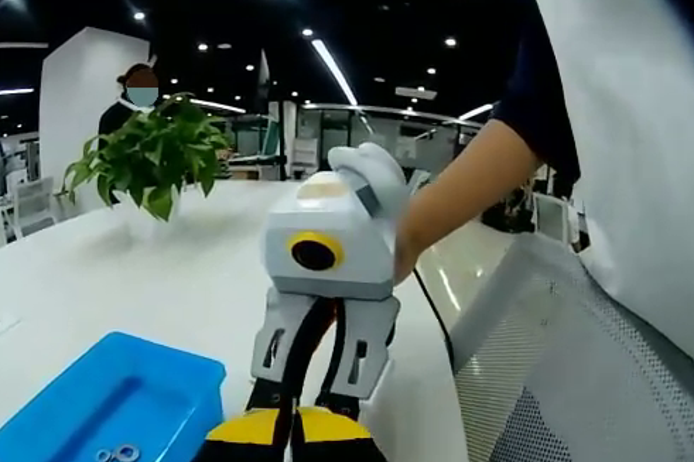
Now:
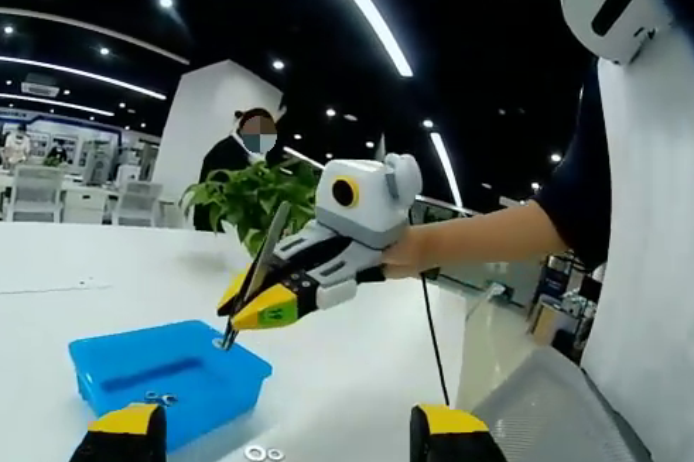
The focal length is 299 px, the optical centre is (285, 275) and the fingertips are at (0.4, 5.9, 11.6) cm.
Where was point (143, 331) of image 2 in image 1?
[61, 377]
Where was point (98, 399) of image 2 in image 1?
out of view
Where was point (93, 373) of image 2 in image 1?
out of view
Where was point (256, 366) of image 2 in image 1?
[207, 369]
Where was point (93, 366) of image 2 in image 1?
[21, 459]
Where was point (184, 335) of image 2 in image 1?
[108, 356]
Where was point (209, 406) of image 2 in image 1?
[176, 441]
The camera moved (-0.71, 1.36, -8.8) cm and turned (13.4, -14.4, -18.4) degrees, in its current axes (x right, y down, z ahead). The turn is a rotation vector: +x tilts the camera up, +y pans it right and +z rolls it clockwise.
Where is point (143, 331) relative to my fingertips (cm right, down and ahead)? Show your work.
Match in image 1: (61, 377)
Lens distortion: large, but it mostly cancels out here
Without the rotation = (61, 377) rotated by (-13.4, 14.4, 18.4) degrees = (121, 377)
Shift in y = 377 - 331 = 46 px
Pixels from centre = 377 - 275 = 102 px
Depth = (focal length * move down - pixels from centre * move ahead) / shift = (299 * 1.36 - 102 * (-8.8)) / 46 = (406.64 - (-897.6)) / 46 = 1304.24 / 46 = 28.4 cm
Right of the camera: about -15.0 cm
Down from the camera: about 5.8 cm
From the fingertips = (right, down, depth) - fingertips = (-15.0, 5.8, 28.4) - (0.4, 5.9, 11.6) = (-15.4, -0.1, 16.8) cm
Between the fingers? no
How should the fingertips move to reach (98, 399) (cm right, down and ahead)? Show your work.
Match in image 1: out of view, so can't triangulate
Estimated depth: about 17.2 cm
Right of the camera: about -13.6 cm
Down from the camera: about 8.9 cm
From the fingertips = (right, down, depth) - fingertips = (-13.6, 8.9, 17.2) - (0.4, 5.9, 11.6) = (-14.0, 3.0, 5.6) cm
Between the fingers? no
